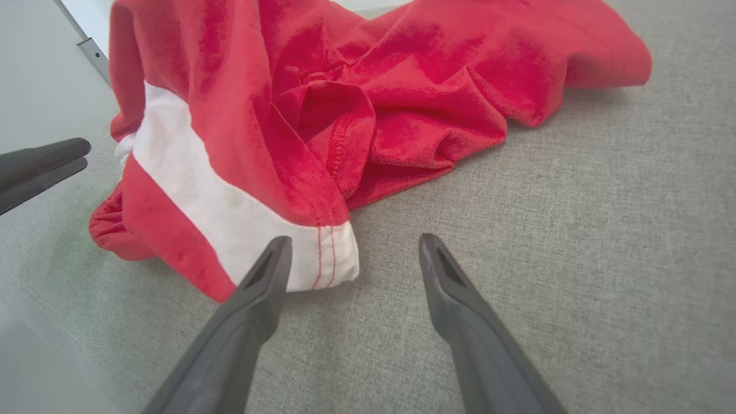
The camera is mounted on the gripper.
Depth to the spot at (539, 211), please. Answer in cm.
Estimated at 12.8 cm.
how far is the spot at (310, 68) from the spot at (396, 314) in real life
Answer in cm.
My estimate is 13.1 cm.
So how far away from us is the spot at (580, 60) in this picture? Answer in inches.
Roughly 5.7 in.
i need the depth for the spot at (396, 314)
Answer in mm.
The depth is 120 mm.
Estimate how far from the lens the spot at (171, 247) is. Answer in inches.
It's about 5.6 in away.
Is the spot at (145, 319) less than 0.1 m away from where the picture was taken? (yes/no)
No
